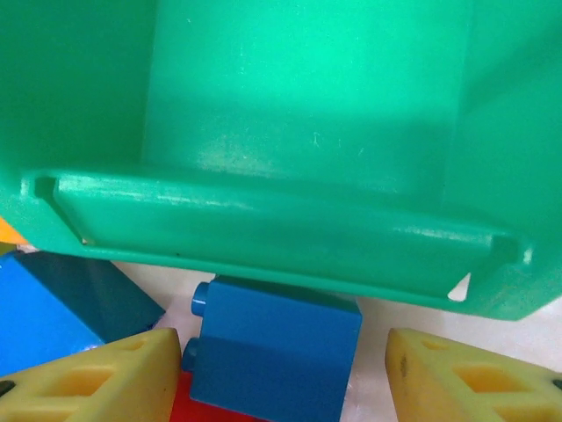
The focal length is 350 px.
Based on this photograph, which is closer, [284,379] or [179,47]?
[284,379]

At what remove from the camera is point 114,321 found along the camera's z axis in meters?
0.097

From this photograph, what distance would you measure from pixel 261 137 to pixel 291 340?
0.063 meters

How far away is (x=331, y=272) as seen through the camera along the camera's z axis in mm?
74

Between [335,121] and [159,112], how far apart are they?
0.059m

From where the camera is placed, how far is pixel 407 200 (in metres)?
0.108

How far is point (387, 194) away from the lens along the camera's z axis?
10.8 cm

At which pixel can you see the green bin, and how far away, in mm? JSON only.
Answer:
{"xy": [290, 105], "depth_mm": 111}

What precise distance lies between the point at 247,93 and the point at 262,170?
25 mm

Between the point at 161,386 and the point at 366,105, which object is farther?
the point at 366,105

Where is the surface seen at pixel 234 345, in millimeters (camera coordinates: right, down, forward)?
(-12, 33, 86)

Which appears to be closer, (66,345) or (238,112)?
(66,345)

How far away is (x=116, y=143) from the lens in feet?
0.326

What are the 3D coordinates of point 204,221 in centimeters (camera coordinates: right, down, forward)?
(-1.5, 0.1, 6.9)

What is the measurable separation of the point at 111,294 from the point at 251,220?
2.59 inches

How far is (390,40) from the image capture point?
107 mm

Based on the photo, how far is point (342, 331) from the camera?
0.274ft

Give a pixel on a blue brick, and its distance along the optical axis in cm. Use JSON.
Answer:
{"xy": [273, 338], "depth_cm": 8.5}

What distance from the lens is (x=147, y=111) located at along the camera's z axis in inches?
4.57
